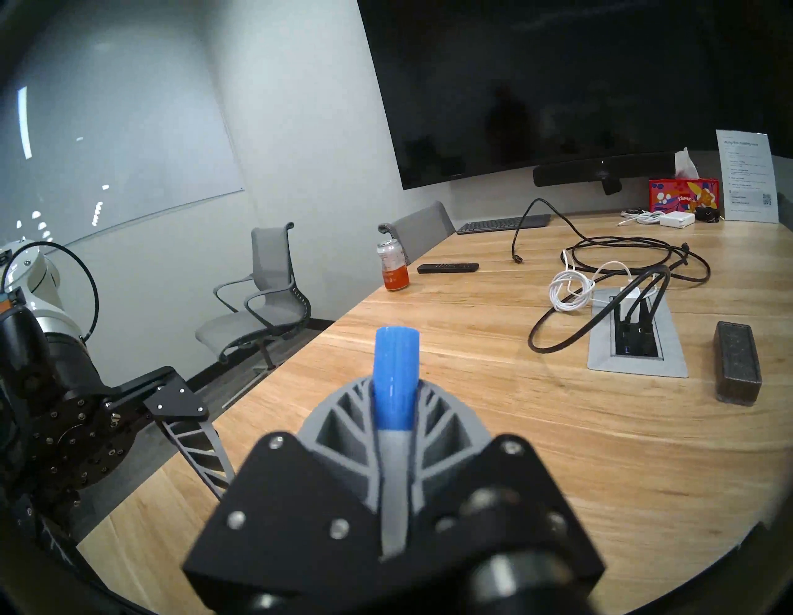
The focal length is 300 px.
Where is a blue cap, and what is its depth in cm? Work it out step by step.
Position in the image: (395, 376)
Edge pixels: (372, 377), (418, 379)
Size in the image = sqrt((418 - 372)^2 + (379 - 377)^2) = 46 px
Physical size ≈ 1.6 cm
Distance = focal length * physical size / size in the image = 300 * 1.6 / 46 = 10.4 cm
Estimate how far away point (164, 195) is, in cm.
167.4
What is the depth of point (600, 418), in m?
0.280
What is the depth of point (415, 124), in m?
1.138
